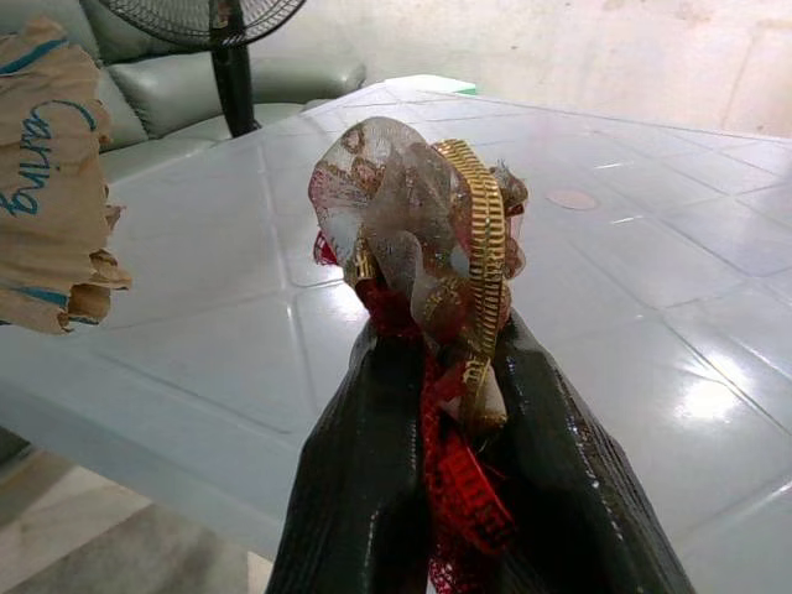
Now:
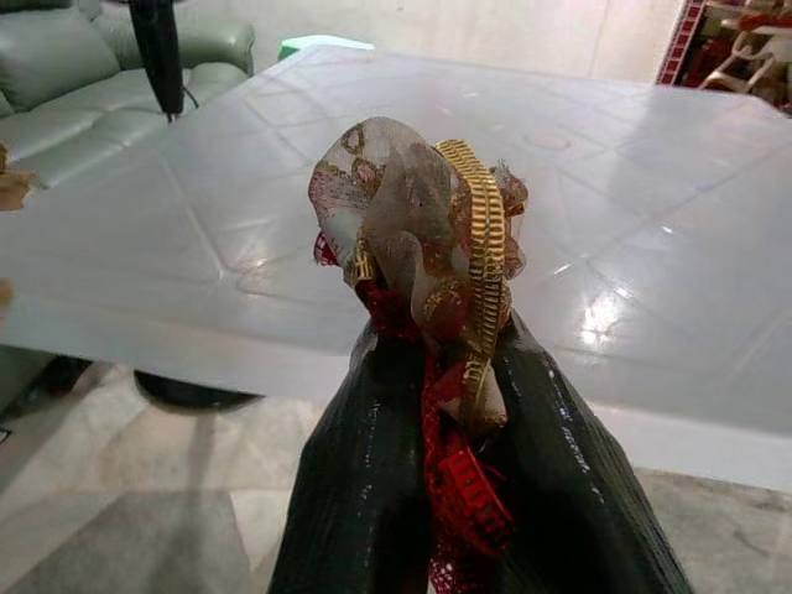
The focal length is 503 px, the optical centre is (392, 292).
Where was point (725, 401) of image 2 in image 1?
out of view
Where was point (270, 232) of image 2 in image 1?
[171, 281]
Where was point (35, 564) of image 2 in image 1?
[67, 553]
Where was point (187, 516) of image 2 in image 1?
[204, 536]
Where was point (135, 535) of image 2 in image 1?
[154, 545]
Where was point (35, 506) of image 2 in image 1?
[81, 497]
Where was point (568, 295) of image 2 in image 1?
hidden
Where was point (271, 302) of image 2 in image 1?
[103, 364]
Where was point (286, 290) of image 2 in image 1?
[129, 352]
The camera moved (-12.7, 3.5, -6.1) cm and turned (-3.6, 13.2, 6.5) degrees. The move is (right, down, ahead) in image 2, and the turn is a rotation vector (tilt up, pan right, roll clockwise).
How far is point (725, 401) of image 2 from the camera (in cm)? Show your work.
Match in image 1: out of view, so can't triangulate
Depth ≈ 23.3 cm
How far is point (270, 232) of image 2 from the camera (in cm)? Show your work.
Match in image 1: (171, 281)
Lens distortion: small
Corrected for the turn = (171, 281) rotated by (3.6, -13.2, -6.5) degrees = (12, 281)
Shift in x = 12 − 270 = -258 px
Pixels from centre = 12 − 392 = -380 px
Depth = (focal length × move right − pixels from centre × move ahead) ÷ shift = (503 × (-12.7) − (-380) × (-6.1)) ÷ (-258) = (-6388.1 − 2318) ÷ (-258) = -8706.1 ÷ (-258) = 33.7 cm
